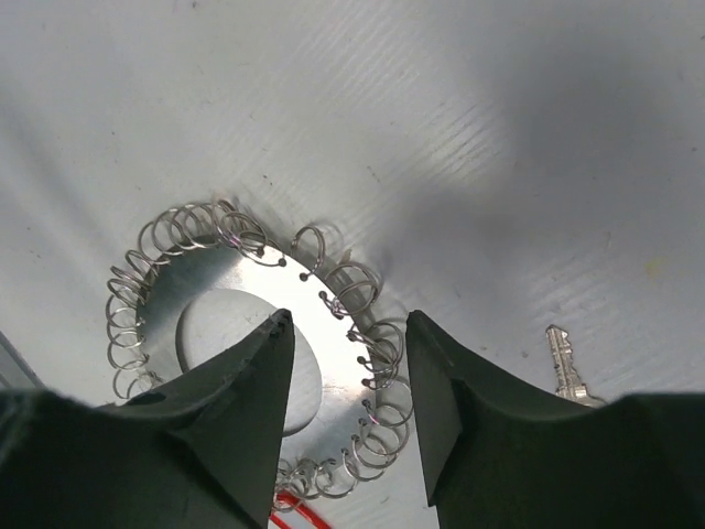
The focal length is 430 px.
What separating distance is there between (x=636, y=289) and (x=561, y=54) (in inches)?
3.46

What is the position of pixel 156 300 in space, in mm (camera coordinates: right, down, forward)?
(-108, 18, 233)

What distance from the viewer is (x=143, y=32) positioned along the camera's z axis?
7.58 inches

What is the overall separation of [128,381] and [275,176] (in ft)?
0.550

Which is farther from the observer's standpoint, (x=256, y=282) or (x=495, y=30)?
(x=256, y=282)

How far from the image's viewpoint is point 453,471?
8.1 cm

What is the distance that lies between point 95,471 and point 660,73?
17.7cm

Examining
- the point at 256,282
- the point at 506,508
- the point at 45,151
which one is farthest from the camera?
the point at 45,151

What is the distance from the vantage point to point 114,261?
0.238 meters

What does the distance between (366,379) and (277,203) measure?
9.3 cm

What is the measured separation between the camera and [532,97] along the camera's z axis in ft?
0.493

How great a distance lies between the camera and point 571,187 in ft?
0.506

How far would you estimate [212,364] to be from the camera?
95mm

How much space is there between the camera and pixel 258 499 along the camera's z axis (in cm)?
9.5

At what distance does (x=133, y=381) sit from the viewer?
25.9 centimetres

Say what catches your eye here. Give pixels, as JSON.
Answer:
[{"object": "keyring", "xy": [248, 276]}]

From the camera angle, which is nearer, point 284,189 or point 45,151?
point 284,189

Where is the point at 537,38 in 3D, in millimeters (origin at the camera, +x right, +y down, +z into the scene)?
(62, -78, 145)
